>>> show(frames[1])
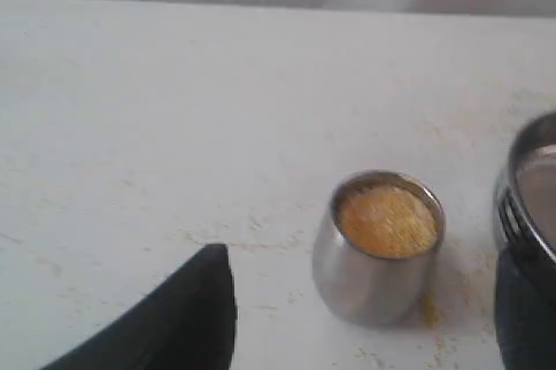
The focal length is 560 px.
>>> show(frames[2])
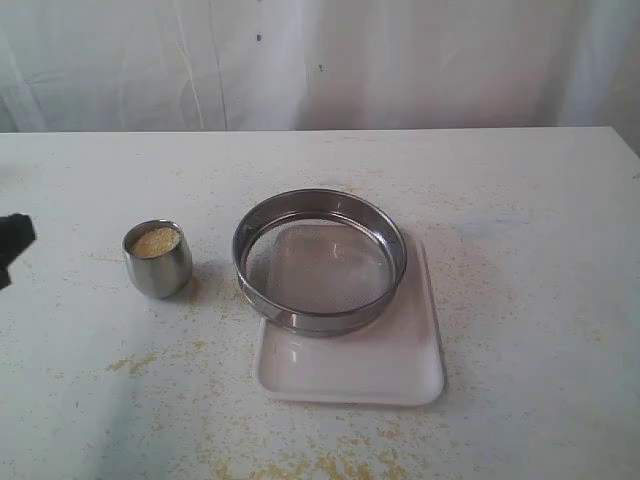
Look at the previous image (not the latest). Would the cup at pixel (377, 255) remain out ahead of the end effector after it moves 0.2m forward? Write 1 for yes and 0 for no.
0
